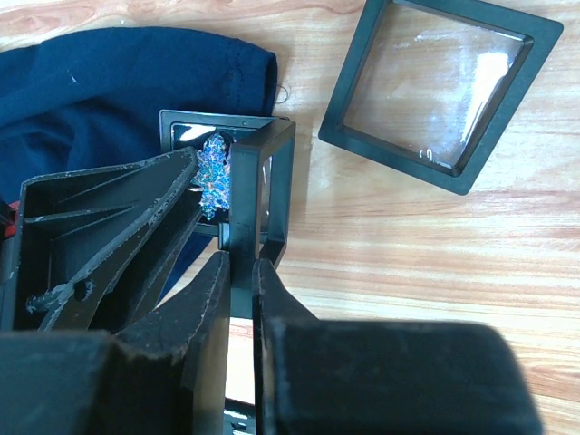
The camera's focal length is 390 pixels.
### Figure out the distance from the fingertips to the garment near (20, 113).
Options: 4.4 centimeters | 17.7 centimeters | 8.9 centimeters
17.7 centimeters

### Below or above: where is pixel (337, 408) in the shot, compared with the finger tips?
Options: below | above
below

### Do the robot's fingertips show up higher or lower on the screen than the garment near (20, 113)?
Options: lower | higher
lower

